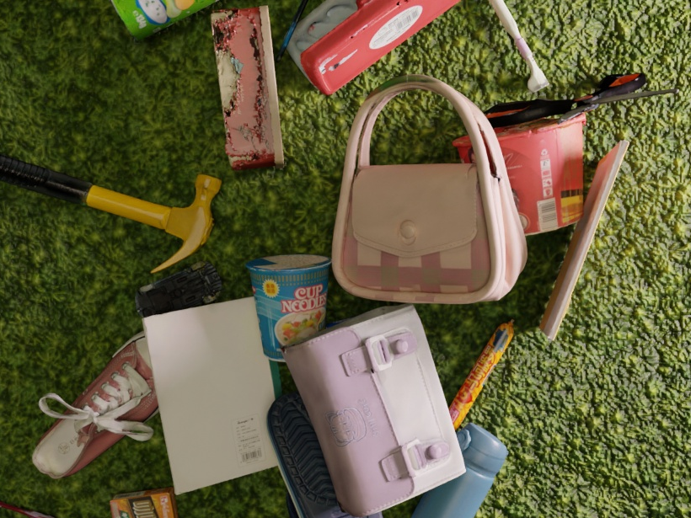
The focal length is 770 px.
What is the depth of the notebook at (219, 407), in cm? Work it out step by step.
Edges: (196, 306), (230, 480)
Physical span ≈ 20.7 cm
Span in the image = √((230 - 196)² + (480 - 306)²) = 177 px
Distance = focal length × physical span / span in the image = 770 × 20.7 / 177 = 90.1 cm
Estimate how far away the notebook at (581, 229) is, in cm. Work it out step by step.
Edges: (619, 142), (547, 338)
Physical span ≈ 22.4 cm
Span in the image = √((619 - 547)² + (338 - 142)²) = 209 px
Distance = focal length × physical span / span in the image = 770 × 22.4 / 209 = 82.5 cm
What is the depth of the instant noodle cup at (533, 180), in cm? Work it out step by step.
Edges: (453, 145), (583, 145)
Physical span ≈ 14.0 cm
Span in the image = 583 - 453 = 130 px
Distance = focal length × physical span / span in the image = 770 × 14.0 / 130 = 82.9 cm
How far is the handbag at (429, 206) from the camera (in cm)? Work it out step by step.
Edges: (425, 75), (425, 303)
Physical span ≈ 23.7 cm
Span in the image = 303 - 75 = 228 px
Distance = focal length × physical span / span in the image = 770 × 23.7 / 228 = 80.0 cm
